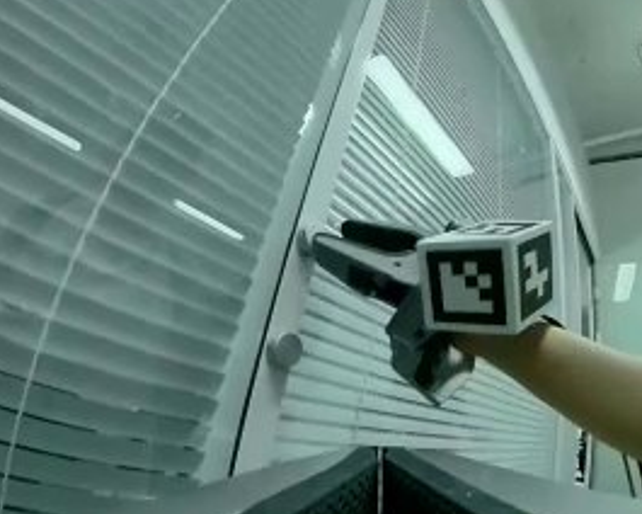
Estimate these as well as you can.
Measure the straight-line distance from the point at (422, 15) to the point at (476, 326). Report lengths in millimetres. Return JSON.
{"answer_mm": 798}
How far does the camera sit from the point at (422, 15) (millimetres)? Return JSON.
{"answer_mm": 731}
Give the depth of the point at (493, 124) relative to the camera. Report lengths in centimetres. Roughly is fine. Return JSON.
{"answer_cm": 94}
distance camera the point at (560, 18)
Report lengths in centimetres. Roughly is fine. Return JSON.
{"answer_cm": 199}
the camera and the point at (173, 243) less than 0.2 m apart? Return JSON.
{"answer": false}
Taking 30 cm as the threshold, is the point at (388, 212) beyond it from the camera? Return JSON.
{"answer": true}
